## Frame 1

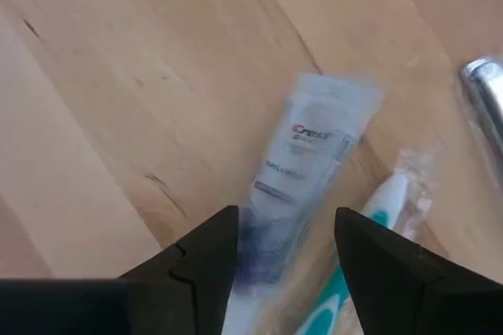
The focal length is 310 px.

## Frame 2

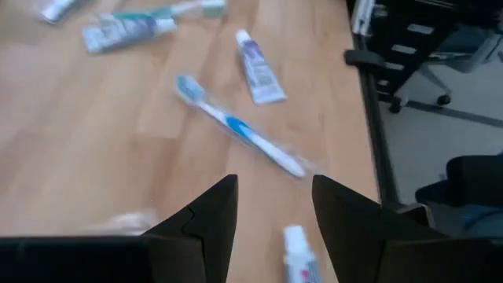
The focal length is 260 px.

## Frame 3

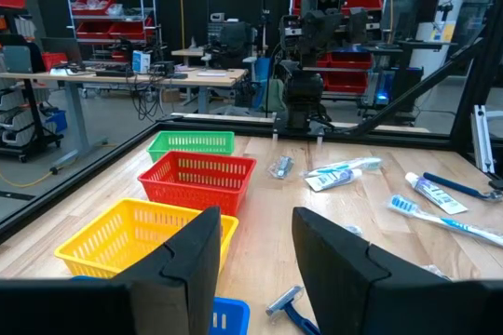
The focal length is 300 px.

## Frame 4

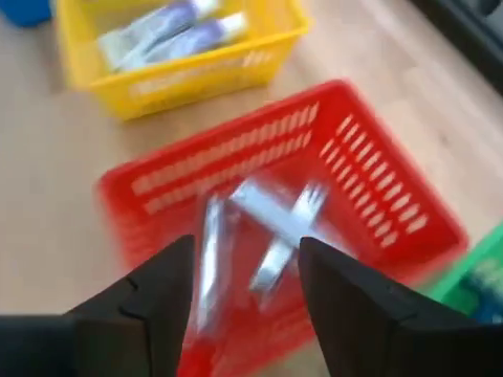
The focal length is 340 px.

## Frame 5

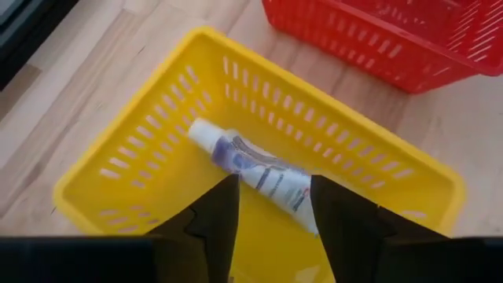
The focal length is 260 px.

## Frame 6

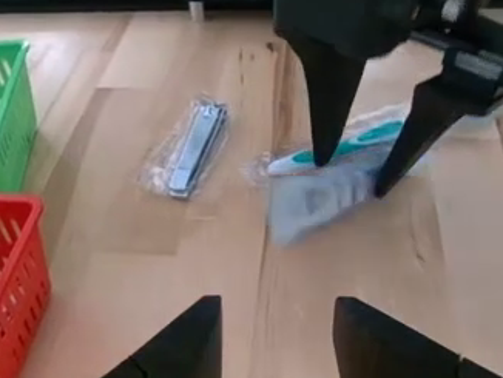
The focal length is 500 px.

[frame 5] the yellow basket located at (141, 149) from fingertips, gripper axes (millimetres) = left: 71; up: 5; forward: 33
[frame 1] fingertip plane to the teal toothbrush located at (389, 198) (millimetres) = 10
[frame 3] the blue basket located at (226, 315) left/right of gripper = left
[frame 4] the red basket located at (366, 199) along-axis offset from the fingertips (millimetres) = 98
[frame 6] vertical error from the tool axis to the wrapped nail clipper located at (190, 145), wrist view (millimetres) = up: 3
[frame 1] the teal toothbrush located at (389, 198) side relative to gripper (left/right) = right
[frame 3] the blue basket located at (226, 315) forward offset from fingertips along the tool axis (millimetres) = 75
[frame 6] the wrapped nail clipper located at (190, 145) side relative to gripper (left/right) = left
